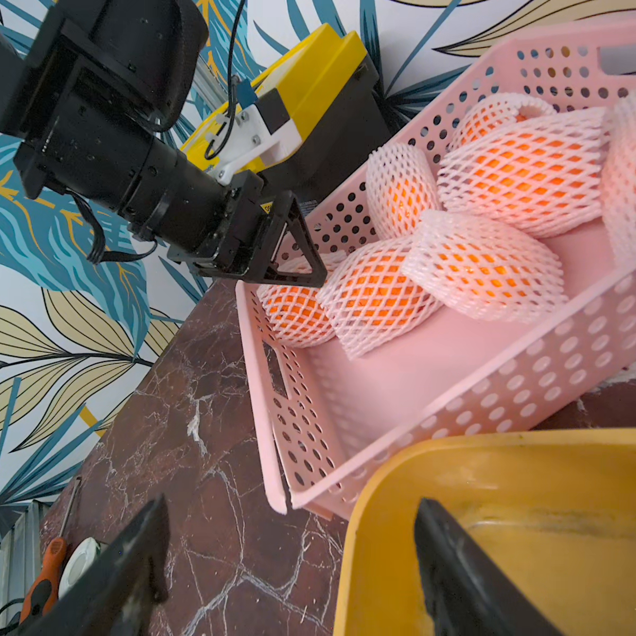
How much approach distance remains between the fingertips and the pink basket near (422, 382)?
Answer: 15.8 centimetres
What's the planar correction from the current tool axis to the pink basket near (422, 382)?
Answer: Right by 10.0 centimetres; down by 7.6 centimetres
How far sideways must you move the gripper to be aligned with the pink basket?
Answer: Right by 10.0 centimetres
